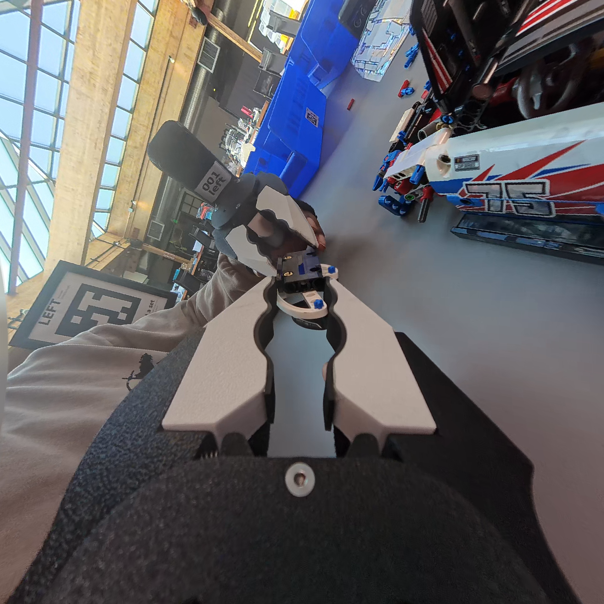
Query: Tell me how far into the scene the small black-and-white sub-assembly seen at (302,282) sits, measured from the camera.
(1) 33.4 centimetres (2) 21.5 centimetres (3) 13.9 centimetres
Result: 3
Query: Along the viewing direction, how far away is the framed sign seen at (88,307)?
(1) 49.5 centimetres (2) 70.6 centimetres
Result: 2
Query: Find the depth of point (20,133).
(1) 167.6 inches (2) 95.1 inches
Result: 1
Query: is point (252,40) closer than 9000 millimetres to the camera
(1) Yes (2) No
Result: 1
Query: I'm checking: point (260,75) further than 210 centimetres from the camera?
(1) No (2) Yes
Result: 2
